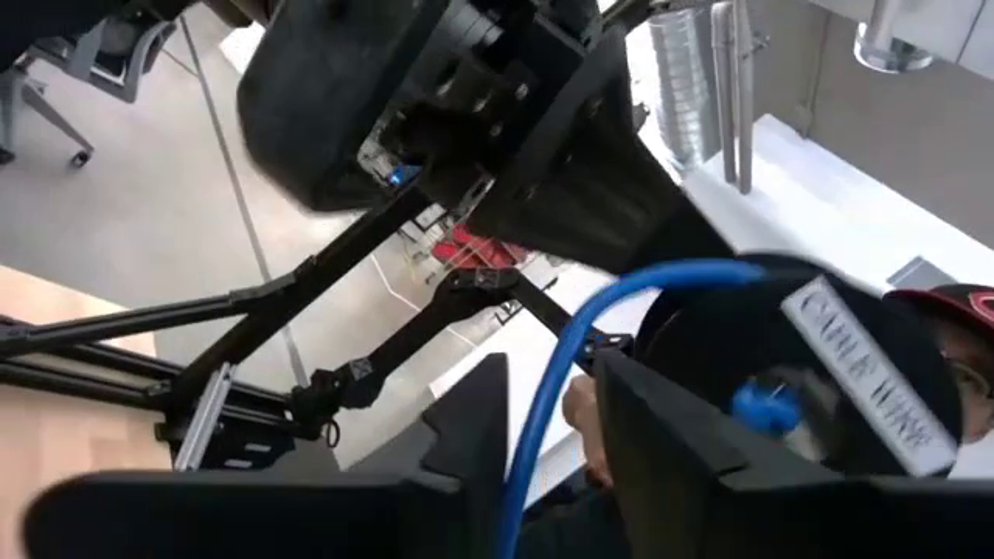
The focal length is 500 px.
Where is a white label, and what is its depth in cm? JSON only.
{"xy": [912, 434], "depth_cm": 10.6}
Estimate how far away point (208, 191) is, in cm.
302.0
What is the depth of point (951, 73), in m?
2.40
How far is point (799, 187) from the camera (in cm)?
342.6
